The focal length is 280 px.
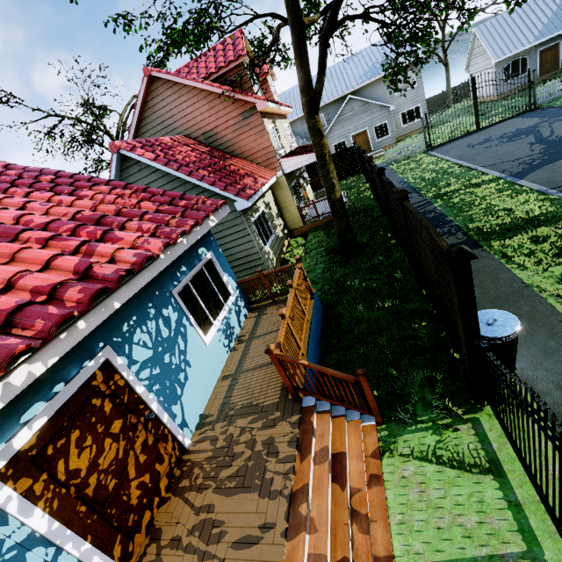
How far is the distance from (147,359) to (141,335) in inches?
15.2

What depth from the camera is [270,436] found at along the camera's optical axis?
4254 millimetres

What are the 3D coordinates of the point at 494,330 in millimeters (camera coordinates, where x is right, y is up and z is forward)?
(3207, -744, 4215)

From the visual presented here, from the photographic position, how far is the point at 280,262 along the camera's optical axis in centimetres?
1268

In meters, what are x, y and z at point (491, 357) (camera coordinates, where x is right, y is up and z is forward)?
(2.52, -0.92, 3.36)

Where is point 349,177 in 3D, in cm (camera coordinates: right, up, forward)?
(557, 834, 2272)

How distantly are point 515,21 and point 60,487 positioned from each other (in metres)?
41.3

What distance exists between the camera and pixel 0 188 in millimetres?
5723

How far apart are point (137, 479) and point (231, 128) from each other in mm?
13793

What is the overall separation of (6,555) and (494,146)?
2192 cm

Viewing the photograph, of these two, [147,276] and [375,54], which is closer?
[147,276]

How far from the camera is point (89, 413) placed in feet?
11.5

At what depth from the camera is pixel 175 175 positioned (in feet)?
32.3

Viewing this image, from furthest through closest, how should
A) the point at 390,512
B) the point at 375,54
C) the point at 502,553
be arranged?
the point at 375,54 > the point at 390,512 > the point at 502,553

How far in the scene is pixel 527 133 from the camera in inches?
599

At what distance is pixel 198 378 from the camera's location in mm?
5445

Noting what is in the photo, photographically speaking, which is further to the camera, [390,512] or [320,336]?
[320,336]

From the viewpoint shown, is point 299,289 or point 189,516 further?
point 299,289

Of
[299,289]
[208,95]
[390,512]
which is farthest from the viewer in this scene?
[208,95]

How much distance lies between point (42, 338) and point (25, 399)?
85 cm

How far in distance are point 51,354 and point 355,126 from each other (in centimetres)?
3033

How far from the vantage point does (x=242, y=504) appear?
11.7 ft

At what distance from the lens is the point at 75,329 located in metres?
2.99
